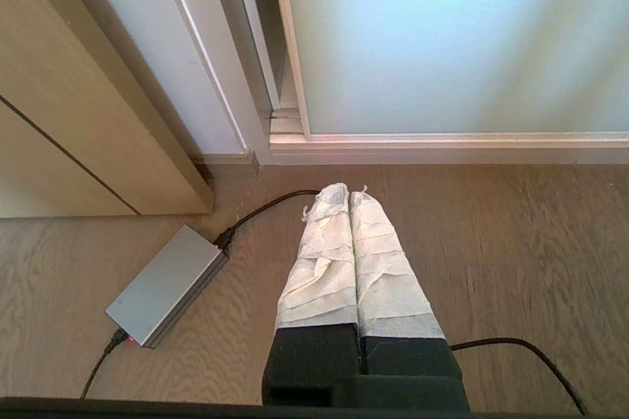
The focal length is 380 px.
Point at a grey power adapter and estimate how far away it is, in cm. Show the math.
Location: (172, 280)
Endpoints: (127, 332), (209, 242)
Size in pixels = √((209 − 127)² + (332 − 242)²) = 122 px
True size ≈ 20.5 cm
Depth = focal length × true size ÷ size in pixels = 380 × 20.5 ÷ 122 = 63.9 cm
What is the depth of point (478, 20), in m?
0.519
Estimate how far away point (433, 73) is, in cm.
60.6
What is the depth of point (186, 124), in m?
0.687
